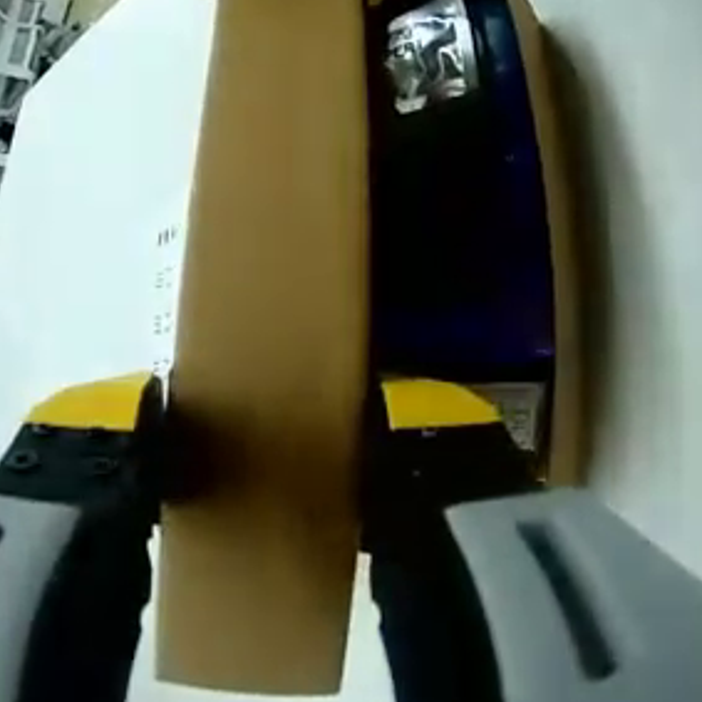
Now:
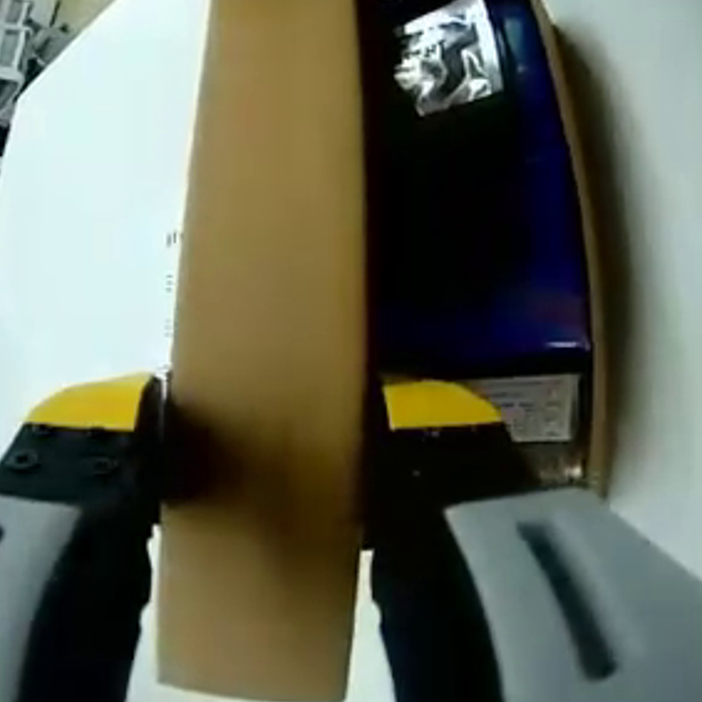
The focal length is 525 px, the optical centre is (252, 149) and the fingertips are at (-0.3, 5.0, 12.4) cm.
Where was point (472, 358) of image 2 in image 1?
[446, 362]
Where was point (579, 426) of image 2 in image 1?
[542, 436]
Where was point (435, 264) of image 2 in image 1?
[407, 263]
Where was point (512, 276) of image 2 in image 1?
[486, 277]
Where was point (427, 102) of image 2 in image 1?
[406, 101]
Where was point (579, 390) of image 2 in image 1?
[544, 399]
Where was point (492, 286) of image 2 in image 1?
[461, 287]
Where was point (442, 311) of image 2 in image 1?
[412, 311]
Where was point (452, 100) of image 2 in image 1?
[430, 98]
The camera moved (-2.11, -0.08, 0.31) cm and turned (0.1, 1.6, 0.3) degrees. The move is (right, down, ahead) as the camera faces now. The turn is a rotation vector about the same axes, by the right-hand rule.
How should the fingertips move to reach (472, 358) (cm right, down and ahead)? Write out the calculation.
In image 1: (446, 362)
Lens distortion: too large to triangulate
Estimated depth ≈ 20.7 cm
Right of the camera ≈ 9.8 cm
Down from the camera ≈ 9.4 cm
From the fingertips = (right, down, depth) − fingertips = (9.8, 9.4, 20.7) − (-0.3, 5.0, 12.4) = (10.1, 4.4, 8.3) cm
Between the fingers? no
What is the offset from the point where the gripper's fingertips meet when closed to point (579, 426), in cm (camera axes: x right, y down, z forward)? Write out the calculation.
In image 1: (542, 436)
Lens distortion: too large to triangulate
Estimated depth ≈ 15.6 cm
Right of the camera ≈ 12.9 cm
Down from the camera ≈ 11.0 cm
From the fingertips = (right, down, depth) − fingertips = (12.9, 11.0, 15.6) − (-0.3, 5.0, 12.4) = (13.2, 6.0, 3.2) cm
Between the fingers? no
